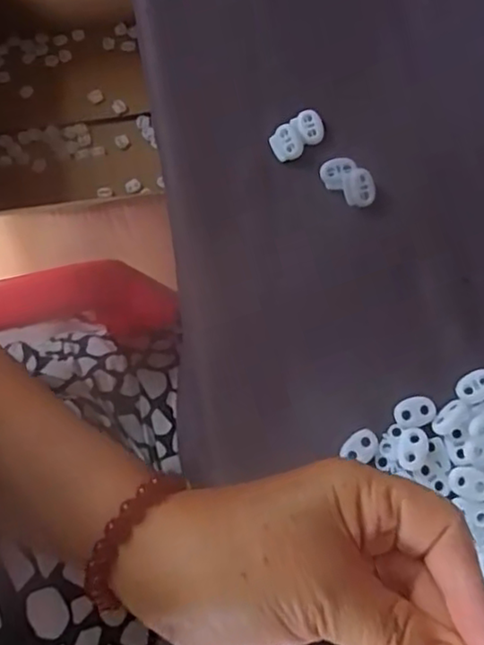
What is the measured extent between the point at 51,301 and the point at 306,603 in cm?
26.2

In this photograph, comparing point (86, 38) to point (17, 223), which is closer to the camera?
point (17, 223)

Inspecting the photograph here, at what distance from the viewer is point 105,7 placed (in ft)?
3.120

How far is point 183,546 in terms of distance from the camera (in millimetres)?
241

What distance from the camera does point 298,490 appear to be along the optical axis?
247 millimetres

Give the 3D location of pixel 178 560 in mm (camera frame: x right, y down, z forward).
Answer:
(-22, 83, 240)

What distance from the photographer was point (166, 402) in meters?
0.449

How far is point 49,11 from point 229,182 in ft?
2.496

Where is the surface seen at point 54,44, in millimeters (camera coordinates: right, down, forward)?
(-304, -451, 973)

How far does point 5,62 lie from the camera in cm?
96.1

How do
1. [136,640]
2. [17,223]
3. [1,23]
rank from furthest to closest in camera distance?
[1,23]
[17,223]
[136,640]

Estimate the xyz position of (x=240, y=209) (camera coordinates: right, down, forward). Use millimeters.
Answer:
(-1, -73, 390)

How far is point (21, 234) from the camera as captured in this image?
638mm

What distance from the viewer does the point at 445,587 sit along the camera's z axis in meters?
0.239

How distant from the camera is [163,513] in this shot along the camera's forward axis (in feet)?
0.823

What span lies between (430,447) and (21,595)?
215mm

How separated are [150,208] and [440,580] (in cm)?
47.5

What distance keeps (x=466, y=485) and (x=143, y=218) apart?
41.7 cm

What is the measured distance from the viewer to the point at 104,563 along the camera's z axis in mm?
248

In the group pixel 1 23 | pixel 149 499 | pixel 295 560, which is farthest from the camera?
pixel 1 23

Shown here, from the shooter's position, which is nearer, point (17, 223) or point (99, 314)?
point (99, 314)
